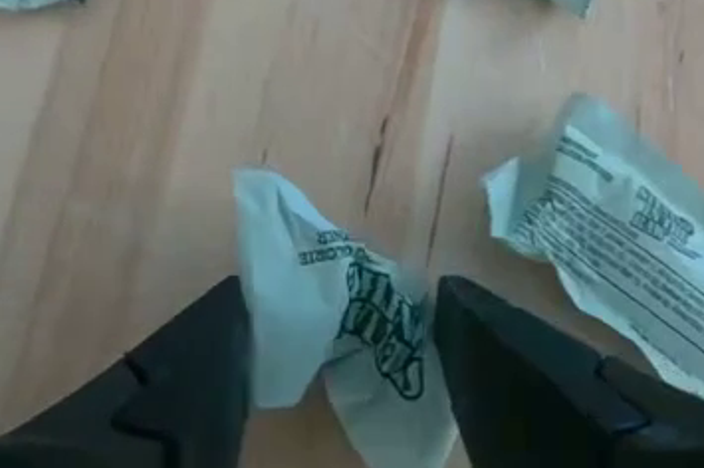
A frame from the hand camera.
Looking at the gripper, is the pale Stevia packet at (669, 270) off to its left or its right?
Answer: Right
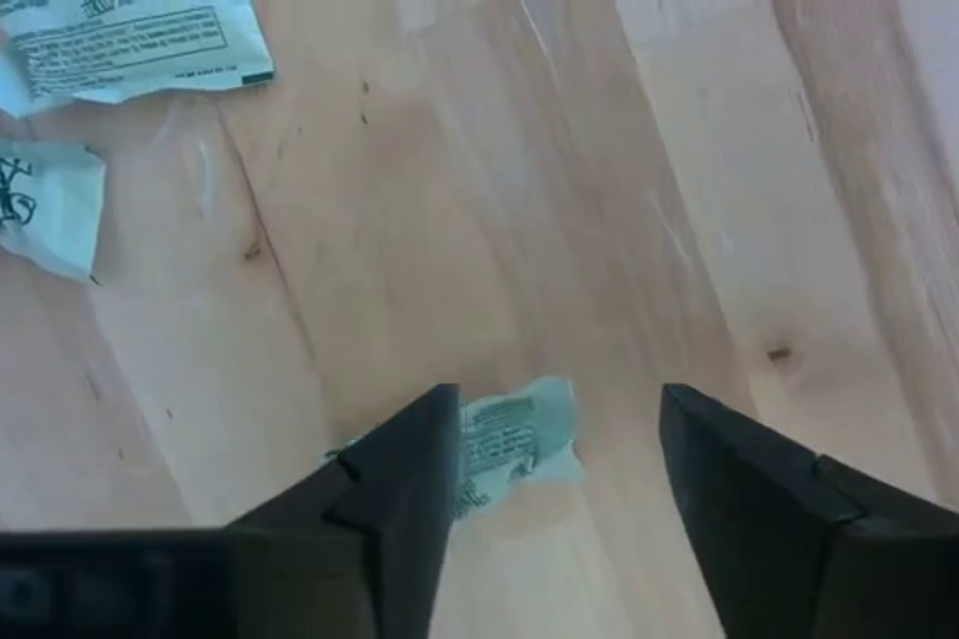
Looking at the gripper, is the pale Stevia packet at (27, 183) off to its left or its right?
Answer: Left
